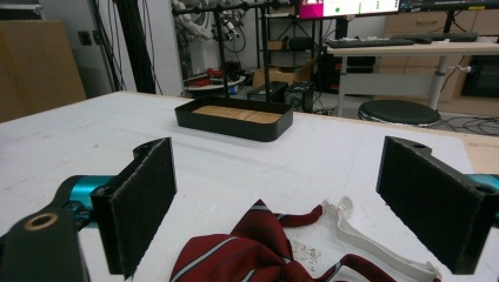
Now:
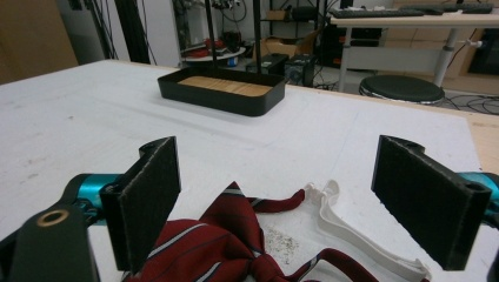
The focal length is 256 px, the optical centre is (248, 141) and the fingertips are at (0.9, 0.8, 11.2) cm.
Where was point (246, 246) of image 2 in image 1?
[277, 255]
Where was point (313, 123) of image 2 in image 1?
[322, 147]
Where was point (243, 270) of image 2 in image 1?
[276, 276]
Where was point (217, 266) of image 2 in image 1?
[252, 273]
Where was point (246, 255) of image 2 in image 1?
[278, 262]
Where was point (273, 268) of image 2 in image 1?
[303, 272]
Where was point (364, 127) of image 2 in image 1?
[368, 149]
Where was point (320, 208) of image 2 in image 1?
[338, 221]
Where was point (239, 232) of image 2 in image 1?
[269, 242]
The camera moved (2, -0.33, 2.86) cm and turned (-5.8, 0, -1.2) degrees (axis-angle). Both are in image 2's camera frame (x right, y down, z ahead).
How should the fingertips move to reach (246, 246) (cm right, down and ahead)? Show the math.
Match in image 1: (277, 255)
Lens distortion: small
Without the rotation = (277, 255) rotated by (5.8, 0, 1.2) degrees = (274, 226)
Disparity in x = 274 - 246 = 28 px
Pixels from centre = 274 - 248 = 26 px
Depth = (focal length * move right - pixels from centre * move ahead) / disparity = (256 * 2 - 26 * 2.86) / 28 = (512 - 74.36) / 28 = 437.64 / 28 = 15.6 cm
Right of the camera = (x - centre x) * depth / focal length = (246 - 248) * 15.6 / 256 = -0.1 cm
Down from the camera = (y - centre y) * depth / focal length = (246 - 141) * 15.6 / 256 = 6.4 cm
From the fingertips = (right, down, depth) - fingertips = (-0.1, 6.4, 15.6) - (0.9, 0.8, 11.2) = (-1.0, 5.6, 4.4) cm
Between the fingers? no
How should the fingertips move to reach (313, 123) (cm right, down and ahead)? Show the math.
Match in image 1: (322, 147)
Lens distortion: small
Without the rotation = (322, 147) rotated by (5.8, 0, 1.2) degrees = (322, 123)
Disparity in x = 322 - 313 = 9 px, too small to triangulate
Estimated depth: about 32.2 cm
Right of the camera = (x - centre x) * depth / focal length = (313 - 248) * 32.2 / 256 = 8.2 cm
Down from the camera = (y - centre y) * depth / focal length = (123 - 141) * 32.2 / 256 = -2.3 cm
From the fingertips = (right, down, depth) - fingertips = (8.2, -2.3, 32.2) - (0.9, 0.8, 11.2) = (7.3, -3.1, 21.0) cm
Between the fingers? no
